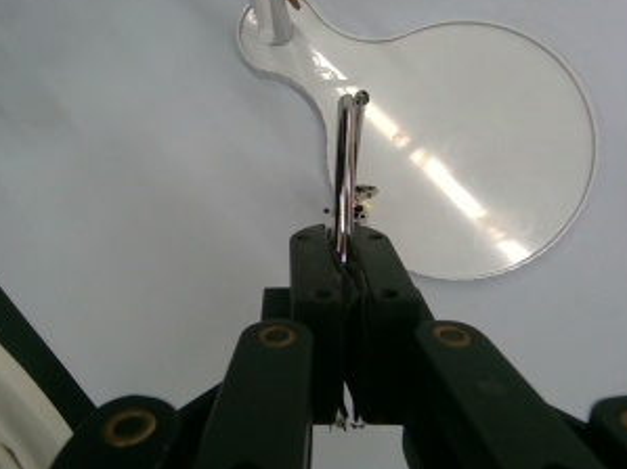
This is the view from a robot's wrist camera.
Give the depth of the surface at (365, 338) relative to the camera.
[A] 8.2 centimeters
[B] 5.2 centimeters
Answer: A
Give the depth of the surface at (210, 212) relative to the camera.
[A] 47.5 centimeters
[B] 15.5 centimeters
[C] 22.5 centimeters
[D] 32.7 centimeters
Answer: D
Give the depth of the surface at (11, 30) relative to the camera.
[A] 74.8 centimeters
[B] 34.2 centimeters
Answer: B
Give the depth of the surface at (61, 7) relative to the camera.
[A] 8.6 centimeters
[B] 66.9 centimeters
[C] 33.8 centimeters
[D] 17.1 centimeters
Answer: C
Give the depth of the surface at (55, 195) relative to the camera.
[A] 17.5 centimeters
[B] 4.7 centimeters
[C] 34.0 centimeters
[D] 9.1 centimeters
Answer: C
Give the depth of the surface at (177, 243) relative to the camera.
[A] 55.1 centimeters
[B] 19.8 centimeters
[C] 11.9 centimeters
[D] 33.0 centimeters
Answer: D
